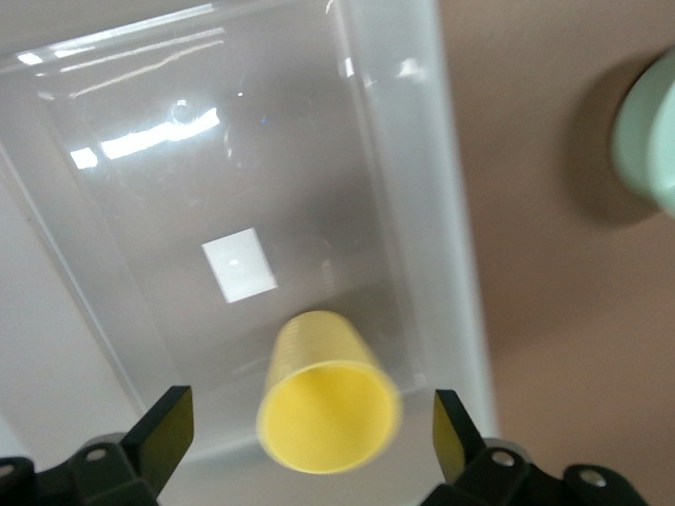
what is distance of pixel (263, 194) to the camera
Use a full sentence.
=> Relative to the camera, pixel (263, 194) sits at a depth of 26.4 cm.
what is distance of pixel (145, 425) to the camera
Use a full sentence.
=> Relative to the camera, pixel (145, 425) sits at a depth of 12.0 cm.
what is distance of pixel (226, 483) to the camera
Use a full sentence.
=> Relative to the camera, pixel (226, 483) sits at a depth of 29.8 cm.
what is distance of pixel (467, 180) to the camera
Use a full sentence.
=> Relative to the camera, pixel (467, 180) sits at a depth of 28.1 cm.
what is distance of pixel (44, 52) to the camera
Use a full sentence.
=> Relative to the camera, pixel (44, 52) sits at a depth of 22.1 cm.
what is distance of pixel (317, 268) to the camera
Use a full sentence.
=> Relative to the camera, pixel (317, 268) sits at a depth of 28.6 cm.
